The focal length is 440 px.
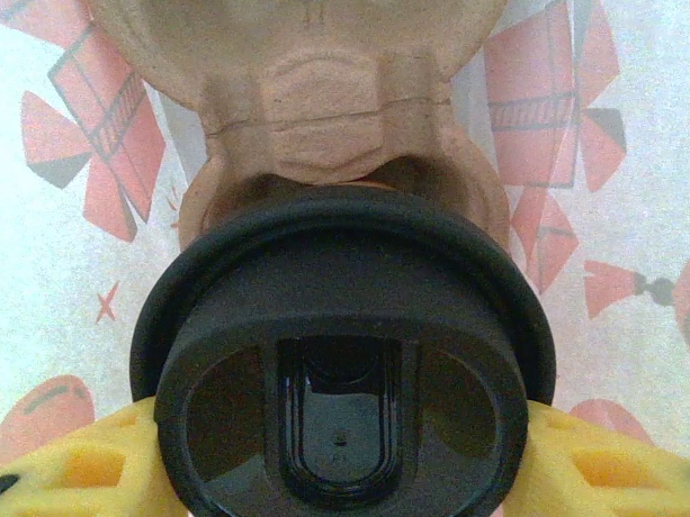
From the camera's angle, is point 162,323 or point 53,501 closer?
point 53,501

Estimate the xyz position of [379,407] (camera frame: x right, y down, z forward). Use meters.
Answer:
(0.006, 0.027, 0.080)

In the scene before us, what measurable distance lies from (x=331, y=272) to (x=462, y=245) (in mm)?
25

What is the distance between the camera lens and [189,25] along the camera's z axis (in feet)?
0.377

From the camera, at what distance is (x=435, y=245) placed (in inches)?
3.14

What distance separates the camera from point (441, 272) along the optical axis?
0.251 ft

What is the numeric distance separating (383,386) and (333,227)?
30 mm

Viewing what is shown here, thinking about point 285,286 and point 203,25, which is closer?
point 285,286

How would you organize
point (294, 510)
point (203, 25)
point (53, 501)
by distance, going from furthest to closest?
point (203, 25), point (294, 510), point (53, 501)

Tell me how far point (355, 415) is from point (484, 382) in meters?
0.025

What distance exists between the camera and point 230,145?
121 mm

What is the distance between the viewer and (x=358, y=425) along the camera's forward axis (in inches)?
3.19

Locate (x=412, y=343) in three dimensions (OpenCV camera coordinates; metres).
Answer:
(0.011, 0.014, 0.070)

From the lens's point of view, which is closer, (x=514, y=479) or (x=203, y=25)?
(x=514, y=479)

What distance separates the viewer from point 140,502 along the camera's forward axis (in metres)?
0.060

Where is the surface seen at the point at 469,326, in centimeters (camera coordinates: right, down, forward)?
(1.9, 1.1, 6.8)

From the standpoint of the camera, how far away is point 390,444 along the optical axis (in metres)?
0.081

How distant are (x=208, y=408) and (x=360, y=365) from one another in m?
0.027

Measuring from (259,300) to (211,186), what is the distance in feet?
0.218

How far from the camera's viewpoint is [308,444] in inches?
3.20

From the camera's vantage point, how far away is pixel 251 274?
0.247 feet

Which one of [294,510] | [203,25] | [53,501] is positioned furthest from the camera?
[203,25]
